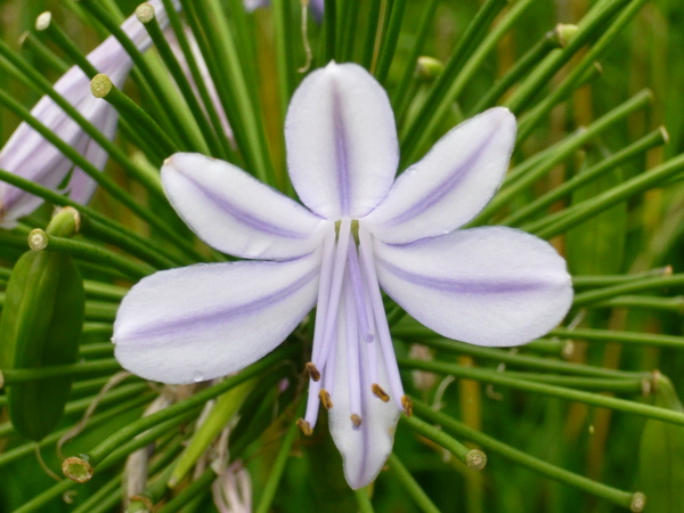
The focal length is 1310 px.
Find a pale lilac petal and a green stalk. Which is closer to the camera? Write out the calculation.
Pale lilac petal: at (211, 317), depth: about 12.2 cm
Green stalk: at (518, 357), depth: about 15.5 cm
Comparison: 12.2 < 15.5
Closer to the camera: pale lilac petal
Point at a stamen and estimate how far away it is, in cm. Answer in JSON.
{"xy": [380, 317], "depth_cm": 12.8}
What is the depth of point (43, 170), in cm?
14.6
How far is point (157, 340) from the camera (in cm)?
12.0
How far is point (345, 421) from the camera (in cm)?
12.8
